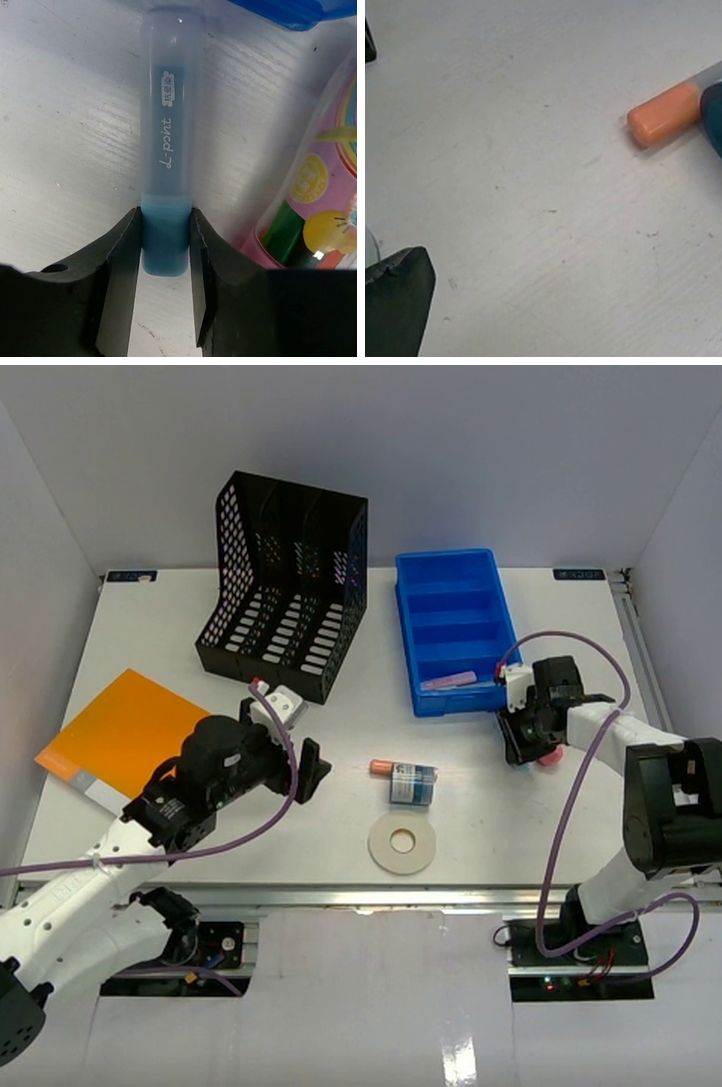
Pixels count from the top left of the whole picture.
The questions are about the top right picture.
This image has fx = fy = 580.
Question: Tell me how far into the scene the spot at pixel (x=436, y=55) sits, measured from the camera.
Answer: 35.9 centimeters

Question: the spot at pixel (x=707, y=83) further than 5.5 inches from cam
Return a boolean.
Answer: true

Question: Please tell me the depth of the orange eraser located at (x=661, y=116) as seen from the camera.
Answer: 32.4 centimeters

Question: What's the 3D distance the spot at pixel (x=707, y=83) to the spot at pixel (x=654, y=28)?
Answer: 5.0 centimeters

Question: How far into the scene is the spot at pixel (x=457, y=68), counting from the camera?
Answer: 35.6 centimeters

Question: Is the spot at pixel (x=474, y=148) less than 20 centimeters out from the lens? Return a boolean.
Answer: false

